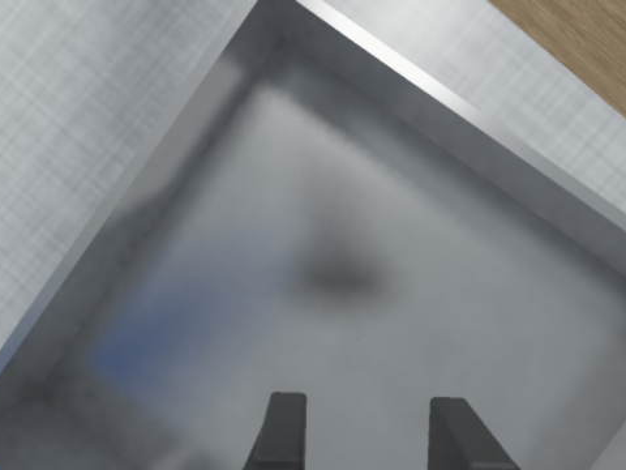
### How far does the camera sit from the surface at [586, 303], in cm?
The surface at [586, 303] sits about 20.9 centimetres away.

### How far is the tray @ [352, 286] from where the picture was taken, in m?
About 0.213 metres from the camera.

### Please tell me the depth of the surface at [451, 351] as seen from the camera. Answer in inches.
About 8.3 inches from the camera.

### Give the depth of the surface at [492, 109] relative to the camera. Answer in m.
0.212 metres.

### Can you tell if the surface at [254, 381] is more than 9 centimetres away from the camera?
Yes.

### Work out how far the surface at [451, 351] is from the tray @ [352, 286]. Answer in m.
I get 0.054 metres.

